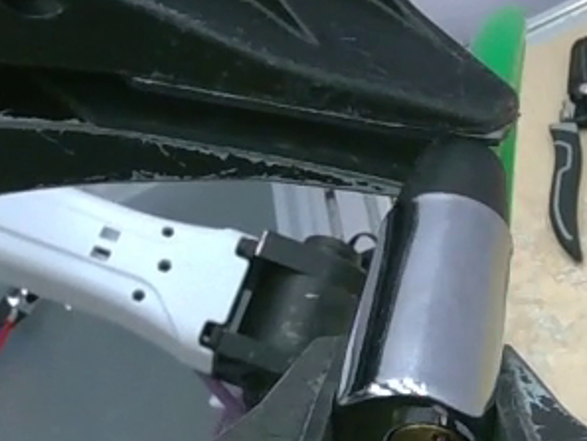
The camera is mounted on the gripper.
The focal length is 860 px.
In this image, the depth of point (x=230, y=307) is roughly 41.6 cm.
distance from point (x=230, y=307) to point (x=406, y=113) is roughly 28.3 cm
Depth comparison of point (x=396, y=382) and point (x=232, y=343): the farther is point (x=232, y=343).
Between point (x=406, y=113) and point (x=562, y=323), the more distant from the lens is point (x=562, y=323).
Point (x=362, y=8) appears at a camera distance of 15.8 cm.
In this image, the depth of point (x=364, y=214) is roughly 61.6 cm.
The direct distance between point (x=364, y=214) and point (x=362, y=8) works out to 46.1 cm.
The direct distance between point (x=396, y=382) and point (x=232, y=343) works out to 30.3 cm.
